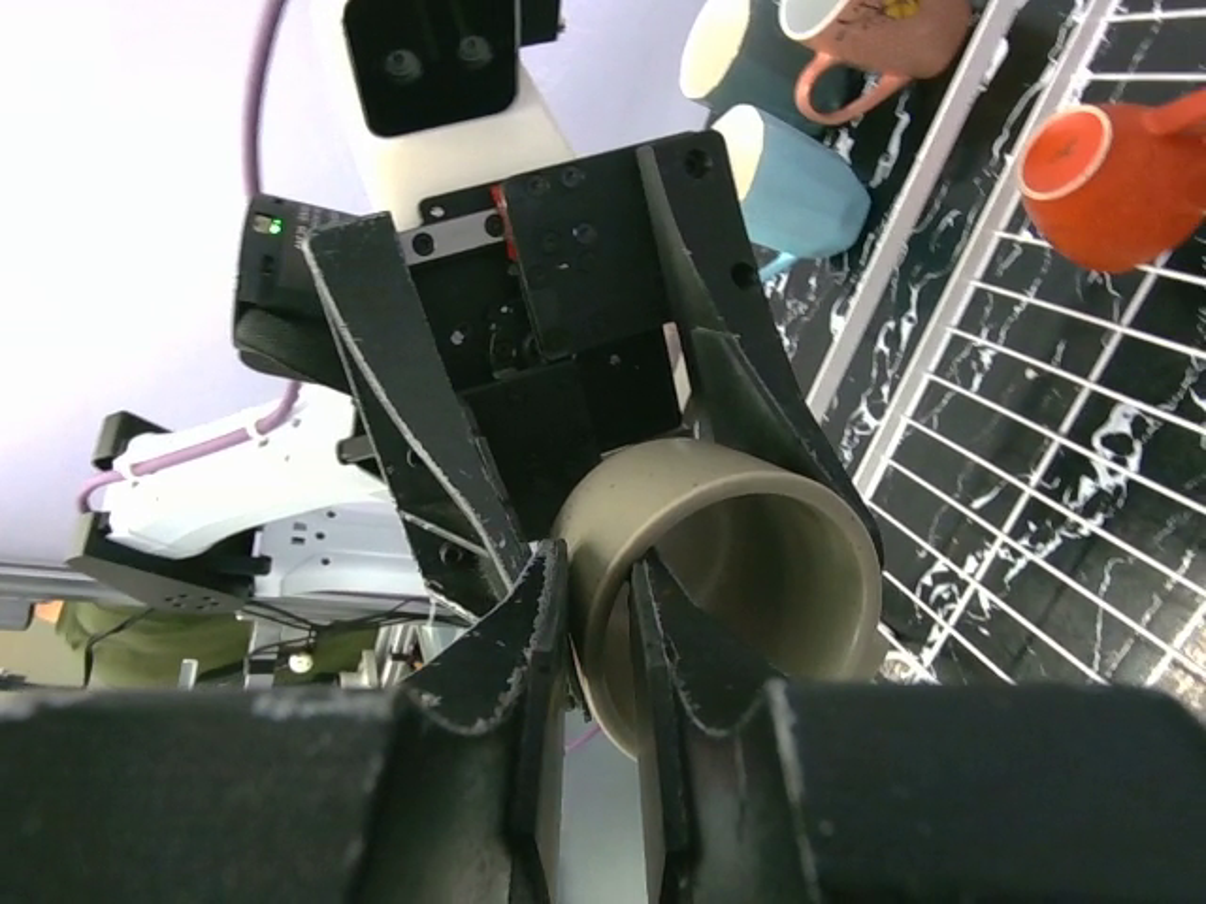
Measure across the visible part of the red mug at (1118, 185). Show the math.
True span ≈ 6.9 cm
Opposite edges: (1108, 105), (1130, 269)
Apparent span = √((1130 - 1108)² + (269 - 105)²) = 165 px
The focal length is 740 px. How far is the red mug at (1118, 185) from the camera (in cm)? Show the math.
Distance from the camera = focal length × true span / apparent span = 740 × 6.9 / 165 = 30.9 cm
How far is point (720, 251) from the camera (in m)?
0.189
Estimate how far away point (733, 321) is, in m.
0.183
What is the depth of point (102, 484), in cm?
41.7
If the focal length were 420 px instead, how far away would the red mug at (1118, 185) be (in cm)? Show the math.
Distance from the camera = focal length × true span / apparent span = 420 × 6.9 / 165 = 17.6 cm
